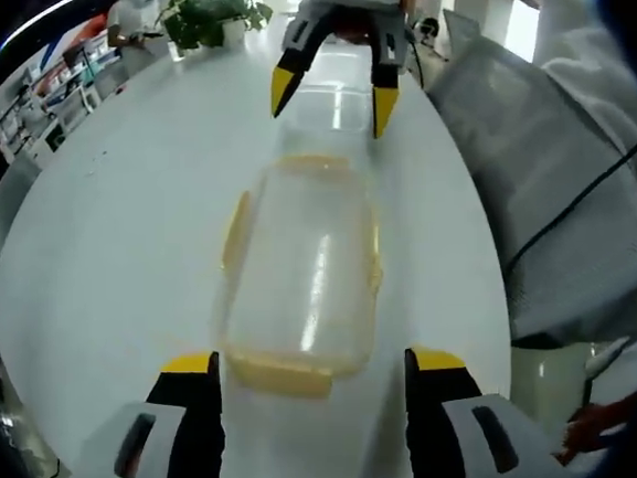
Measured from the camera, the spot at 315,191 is 0.21 metres away.
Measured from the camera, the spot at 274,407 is 0.12 metres away.
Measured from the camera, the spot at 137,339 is 0.14 metres away.
